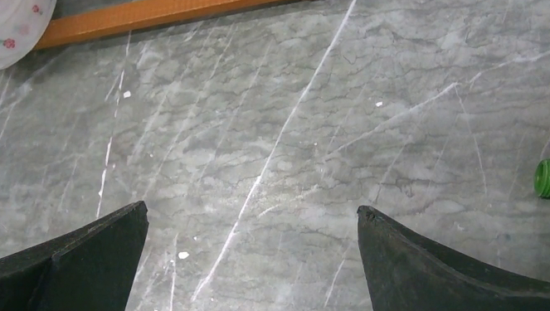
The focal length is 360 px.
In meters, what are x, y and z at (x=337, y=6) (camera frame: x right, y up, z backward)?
(0.044, 0.105, -0.259)

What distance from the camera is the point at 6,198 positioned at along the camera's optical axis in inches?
12.57

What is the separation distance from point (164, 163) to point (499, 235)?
8.95 inches

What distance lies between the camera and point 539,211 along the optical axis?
0.201 m

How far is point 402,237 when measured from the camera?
0.339ft

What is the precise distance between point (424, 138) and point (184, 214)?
17.2cm

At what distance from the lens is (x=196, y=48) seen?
0.287 metres

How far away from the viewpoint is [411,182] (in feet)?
0.730

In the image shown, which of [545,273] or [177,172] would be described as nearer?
[545,273]

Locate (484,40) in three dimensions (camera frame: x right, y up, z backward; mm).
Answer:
(128, 71, -226)

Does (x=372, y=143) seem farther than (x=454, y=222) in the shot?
Yes

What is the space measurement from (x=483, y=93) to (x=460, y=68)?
0.020 metres

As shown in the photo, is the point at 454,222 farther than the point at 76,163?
No

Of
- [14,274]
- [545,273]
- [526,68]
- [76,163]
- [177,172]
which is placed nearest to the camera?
[14,274]

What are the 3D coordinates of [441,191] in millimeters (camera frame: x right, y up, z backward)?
(99, -22, -217)

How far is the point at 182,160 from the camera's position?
272mm

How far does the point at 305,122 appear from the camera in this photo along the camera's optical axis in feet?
0.818

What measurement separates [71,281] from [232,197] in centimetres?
16.6

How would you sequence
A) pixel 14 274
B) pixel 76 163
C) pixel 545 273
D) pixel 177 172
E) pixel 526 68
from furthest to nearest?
pixel 76 163
pixel 177 172
pixel 526 68
pixel 545 273
pixel 14 274

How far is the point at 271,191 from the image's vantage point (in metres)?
0.247

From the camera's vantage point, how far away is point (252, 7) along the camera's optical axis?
278 mm

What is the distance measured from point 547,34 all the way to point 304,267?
0.201 m

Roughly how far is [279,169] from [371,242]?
127 millimetres
